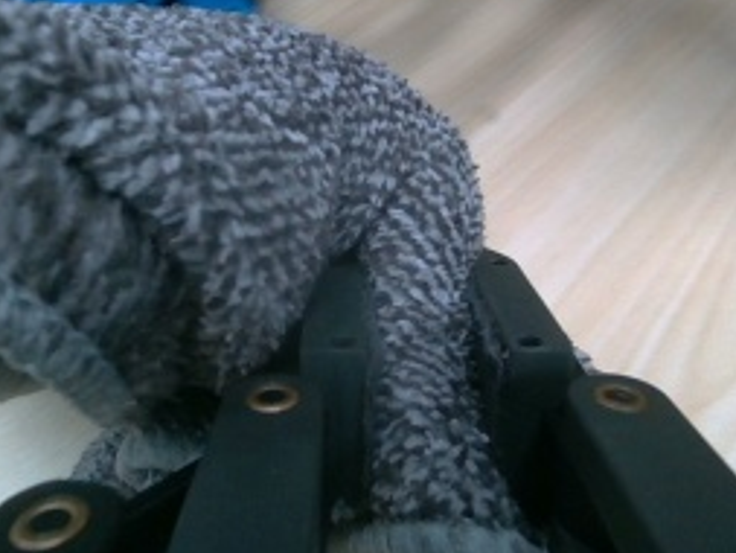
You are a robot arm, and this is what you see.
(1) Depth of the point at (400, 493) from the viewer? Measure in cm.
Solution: roughly 7.5 cm
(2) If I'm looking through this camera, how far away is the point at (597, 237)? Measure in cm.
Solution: roughly 15.4 cm
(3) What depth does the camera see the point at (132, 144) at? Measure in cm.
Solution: roughly 6.1 cm
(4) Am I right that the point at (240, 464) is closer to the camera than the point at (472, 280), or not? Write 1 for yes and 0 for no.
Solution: 1
